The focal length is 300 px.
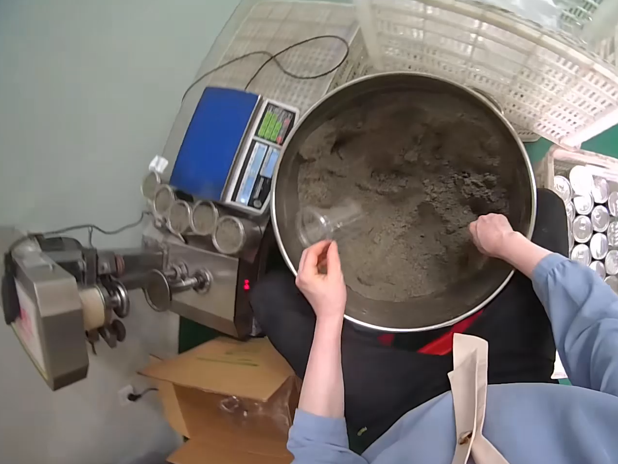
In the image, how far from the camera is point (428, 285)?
2.623 ft

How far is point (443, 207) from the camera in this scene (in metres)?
0.69

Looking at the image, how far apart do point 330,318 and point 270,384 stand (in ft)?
0.74

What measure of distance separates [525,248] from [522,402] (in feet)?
0.94

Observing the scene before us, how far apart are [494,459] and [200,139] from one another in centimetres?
82.2

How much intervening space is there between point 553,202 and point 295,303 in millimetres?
547

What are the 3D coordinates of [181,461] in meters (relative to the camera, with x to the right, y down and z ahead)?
(-0.454, 0.703, 0.690)

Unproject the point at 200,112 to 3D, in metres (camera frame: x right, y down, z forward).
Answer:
(-0.297, -0.311, 0.715)

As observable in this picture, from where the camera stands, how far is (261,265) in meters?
0.90

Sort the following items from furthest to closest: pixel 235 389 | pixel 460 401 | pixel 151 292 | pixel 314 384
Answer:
1. pixel 151 292
2. pixel 235 389
3. pixel 314 384
4. pixel 460 401

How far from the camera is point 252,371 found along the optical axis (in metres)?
0.63

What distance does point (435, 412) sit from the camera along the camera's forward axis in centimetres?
33.7

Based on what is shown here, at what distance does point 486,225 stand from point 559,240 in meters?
0.15

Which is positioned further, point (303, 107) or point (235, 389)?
point (303, 107)

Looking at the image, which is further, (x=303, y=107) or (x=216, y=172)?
(x=303, y=107)

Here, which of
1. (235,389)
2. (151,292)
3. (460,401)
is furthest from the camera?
(151,292)

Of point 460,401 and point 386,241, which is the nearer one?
point 460,401

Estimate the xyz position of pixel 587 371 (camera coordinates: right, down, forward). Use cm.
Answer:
(32.5, 17.0, 21.3)

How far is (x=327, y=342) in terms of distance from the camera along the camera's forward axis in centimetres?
46.6

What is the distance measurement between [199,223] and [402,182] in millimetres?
521

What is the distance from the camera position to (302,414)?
1.412 ft

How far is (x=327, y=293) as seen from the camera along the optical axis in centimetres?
47.7

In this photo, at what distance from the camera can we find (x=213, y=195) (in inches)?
26.70
